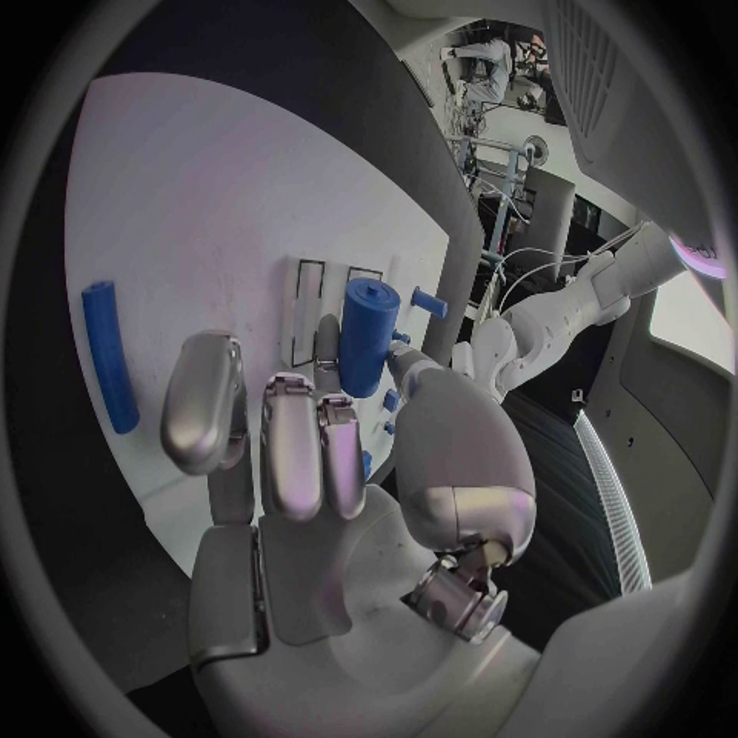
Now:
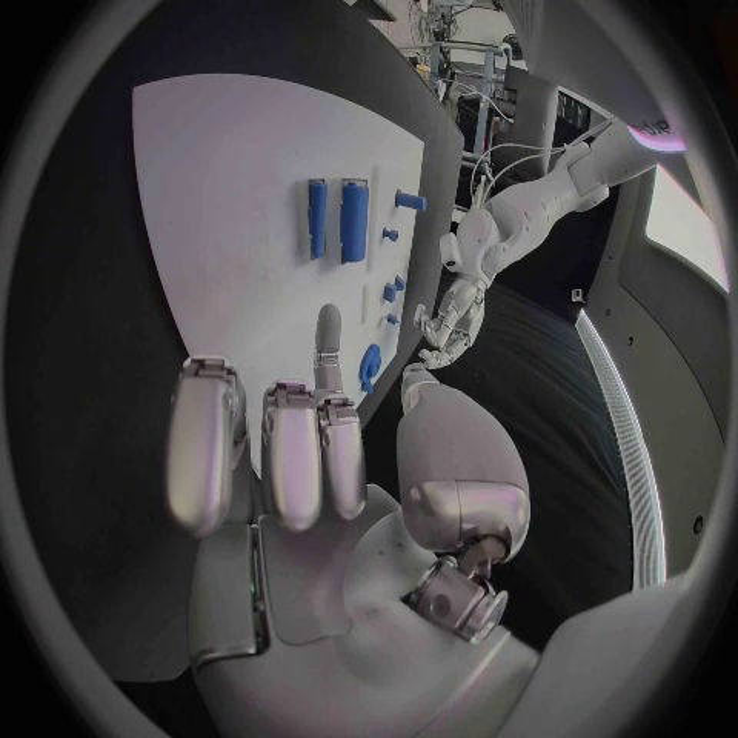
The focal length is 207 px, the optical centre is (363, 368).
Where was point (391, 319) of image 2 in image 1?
[388, 427]
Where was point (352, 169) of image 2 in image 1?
[366, 257]
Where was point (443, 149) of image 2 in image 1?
[465, 246]
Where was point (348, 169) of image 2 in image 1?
[360, 256]
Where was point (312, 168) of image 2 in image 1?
[312, 243]
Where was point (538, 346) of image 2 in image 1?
[537, 449]
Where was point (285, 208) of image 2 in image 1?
[264, 291]
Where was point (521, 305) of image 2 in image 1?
[522, 405]
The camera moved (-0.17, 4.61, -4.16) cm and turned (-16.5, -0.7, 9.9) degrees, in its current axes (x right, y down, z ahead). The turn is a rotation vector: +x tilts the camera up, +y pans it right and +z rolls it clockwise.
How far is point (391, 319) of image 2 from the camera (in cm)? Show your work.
In image 1: (388, 427)
Lens distortion: too large to triangulate
Depth ≈ 37.7 cm
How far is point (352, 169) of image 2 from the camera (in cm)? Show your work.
In image 1: (366, 257)
Lens distortion: too large to triangulate
Depth ≈ 17.7 cm
